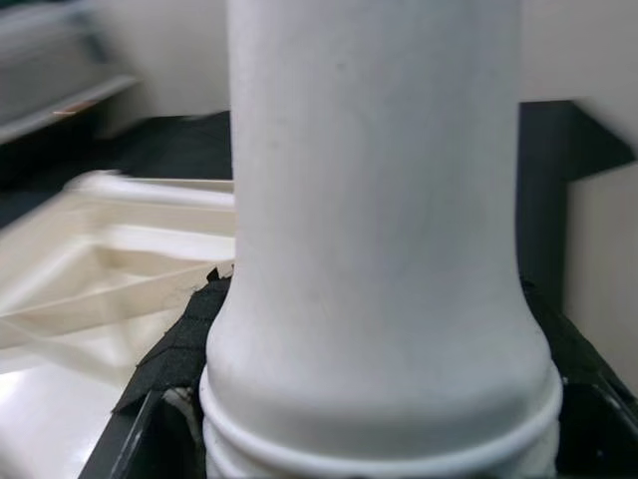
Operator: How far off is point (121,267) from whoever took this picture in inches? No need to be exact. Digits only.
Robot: 15
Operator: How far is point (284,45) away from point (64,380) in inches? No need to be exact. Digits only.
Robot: 12
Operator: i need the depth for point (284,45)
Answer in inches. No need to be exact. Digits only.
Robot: 2
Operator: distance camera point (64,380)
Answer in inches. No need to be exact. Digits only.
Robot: 11
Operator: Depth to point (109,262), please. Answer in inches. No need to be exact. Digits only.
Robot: 15
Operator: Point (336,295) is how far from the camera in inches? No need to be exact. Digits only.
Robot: 2
